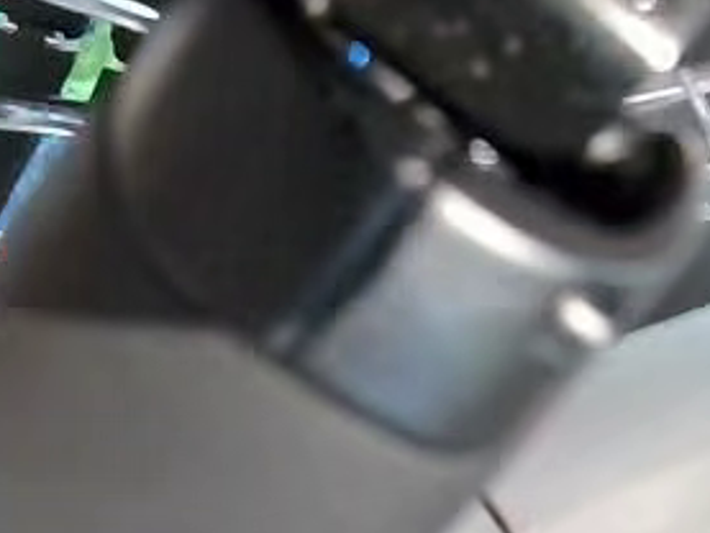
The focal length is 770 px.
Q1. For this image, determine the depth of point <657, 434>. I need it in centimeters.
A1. Roughly 76 cm.

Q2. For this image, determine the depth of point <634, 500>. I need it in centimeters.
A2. Roughly 71 cm.

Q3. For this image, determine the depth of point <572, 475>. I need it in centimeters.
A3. Roughly 73 cm.

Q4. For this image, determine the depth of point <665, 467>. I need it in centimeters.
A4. Roughly 73 cm.

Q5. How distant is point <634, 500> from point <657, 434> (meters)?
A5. About 0.08 m.

